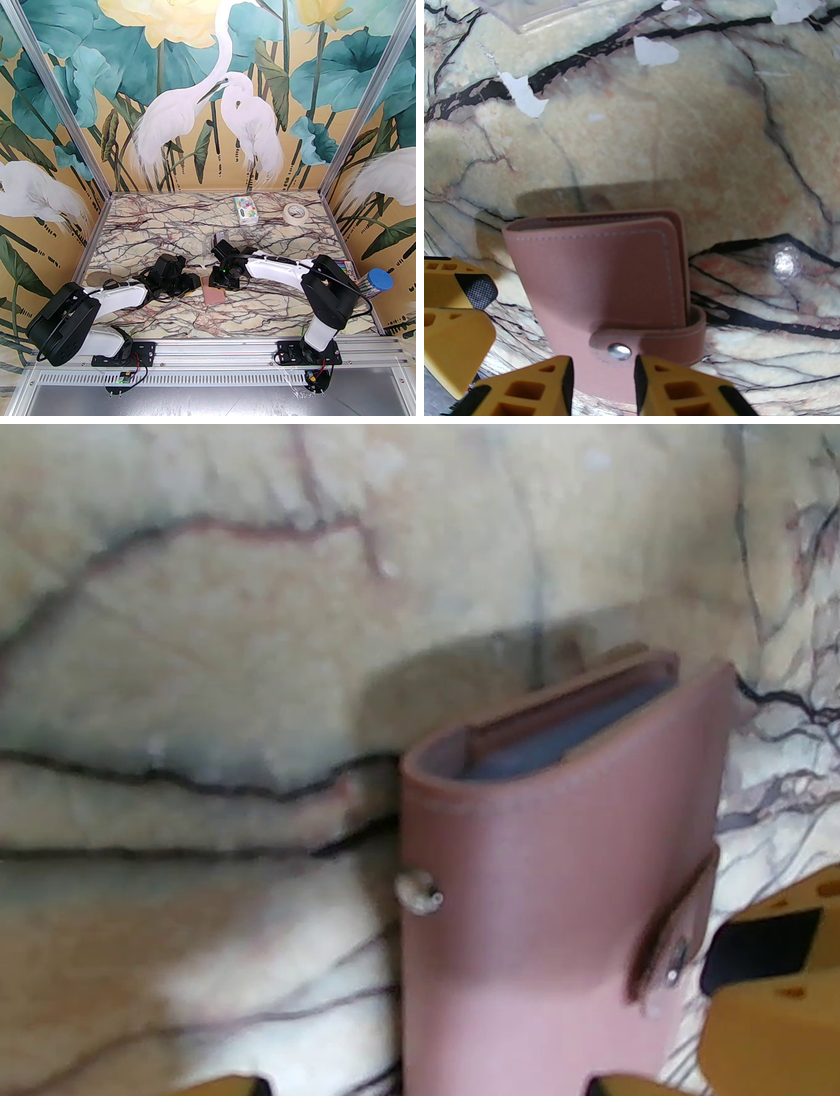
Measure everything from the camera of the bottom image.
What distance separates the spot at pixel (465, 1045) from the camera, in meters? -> 0.114 meters
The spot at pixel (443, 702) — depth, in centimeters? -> 11.3 centimeters
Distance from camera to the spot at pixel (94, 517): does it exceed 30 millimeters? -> Yes
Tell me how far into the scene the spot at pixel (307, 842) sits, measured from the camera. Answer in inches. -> 4.0 inches
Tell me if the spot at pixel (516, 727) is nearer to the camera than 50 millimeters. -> No
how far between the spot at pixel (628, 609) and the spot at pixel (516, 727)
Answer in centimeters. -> 4.3 centimeters
